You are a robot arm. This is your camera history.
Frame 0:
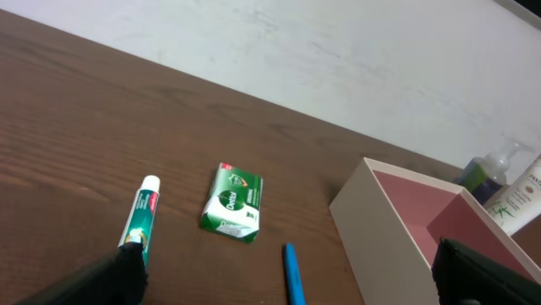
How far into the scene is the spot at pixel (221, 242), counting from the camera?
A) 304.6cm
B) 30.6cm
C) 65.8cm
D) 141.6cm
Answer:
B
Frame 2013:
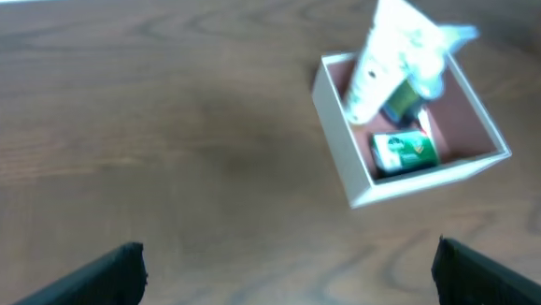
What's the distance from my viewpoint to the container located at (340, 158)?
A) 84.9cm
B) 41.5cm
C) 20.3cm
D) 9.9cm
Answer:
B
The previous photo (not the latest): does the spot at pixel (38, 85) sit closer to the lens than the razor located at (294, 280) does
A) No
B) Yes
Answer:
A
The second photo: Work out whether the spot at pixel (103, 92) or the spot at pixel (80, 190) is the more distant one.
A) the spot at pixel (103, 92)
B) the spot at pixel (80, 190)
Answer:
A
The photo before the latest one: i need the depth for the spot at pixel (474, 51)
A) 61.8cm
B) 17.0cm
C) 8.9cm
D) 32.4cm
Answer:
A
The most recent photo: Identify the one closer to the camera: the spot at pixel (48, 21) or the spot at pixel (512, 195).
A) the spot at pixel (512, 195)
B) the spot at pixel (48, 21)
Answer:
A
